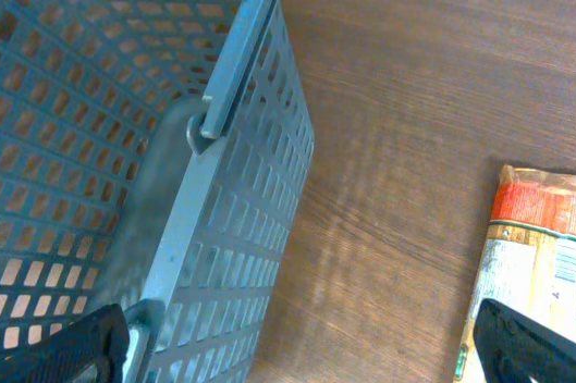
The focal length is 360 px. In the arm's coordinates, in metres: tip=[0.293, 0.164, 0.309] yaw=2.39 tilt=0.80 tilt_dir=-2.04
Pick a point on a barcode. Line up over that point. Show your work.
Barcode: pixel (570, 249)
Where the gripper would land: (382, 312)
Gap right in the picture ≈ 0.178 m
Gap up in the picture ≈ 0.058 m
Picture right, in the arm's axes = (cos(yaw), sin(yaw)) = (cos(2.39), sin(2.39)) = (-0.731, 0.683)
Picture up, in the arm's axes = (-sin(yaw), cos(yaw)) = (-0.683, -0.731)
Move = gap right × picture right + gap up × picture up = 0.178 × (-0.731, 0.683) + 0.058 × (-0.683, -0.731) = (-0.170, 0.079) m
Target = tip + move = (0.293, 0.164) + (-0.170, 0.079) = (0.123, 0.243) m
Distance to move = √((-0.170)² + 0.079²) = 0.187 m
Lined up already (within 0.02 m)? 0.187 ≥ 0.02, so no
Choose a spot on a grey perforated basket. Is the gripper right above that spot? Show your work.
Grey perforated basket: pixel (108, 218)
Where the gripper would land: (382, 312)
Gap right in the picture ≈ -0.327 m
Gap up in the picture ≈ 0.109 m
Picture right, in the arm's axes = (cos(yaw), sin(yaw)) = (cos(2.39), sin(2.39)) = (-0.731, 0.683)
Picture up, in the arm's axes = (-sin(yaw), cos(yaw)) = (-0.683, -0.731)
Move = gap right × picture right + gap up × picture up = -0.327 × (-0.731, 0.683) + 0.109 × (-0.683, -0.731) = (0.165, -0.303) m
Target = tip + move = (0.293, 0.164) + (0.165, -0.303) = (0.458, -0.139) m
Distance to move = √(0.165² + (-0.303)²) = 0.345 m
Lined up (within 0.02 m)? 0.345 ≥ 0.02, so no
